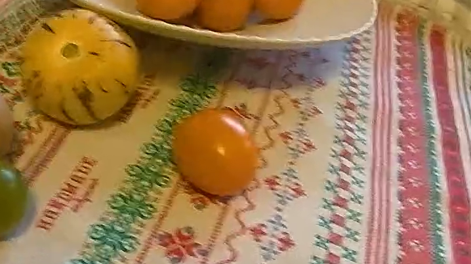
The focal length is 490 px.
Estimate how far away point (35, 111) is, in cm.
22.2
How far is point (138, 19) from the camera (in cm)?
20.3
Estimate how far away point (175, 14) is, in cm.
25.5
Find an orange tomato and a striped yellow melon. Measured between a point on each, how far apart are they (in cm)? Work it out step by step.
Orange tomato: pixel (213, 149), depth ≈ 18.5 cm
Striped yellow melon: pixel (79, 60), depth ≈ 19.6 cm
Difference across the image ≈ 6.6 cm
Depth difference = 19.6 - 18.5 = 1.1 cm
Straight-line distance = √(difference across the image² + depth difference²) = √(6.6² + 1.1²) = 6.7 cm
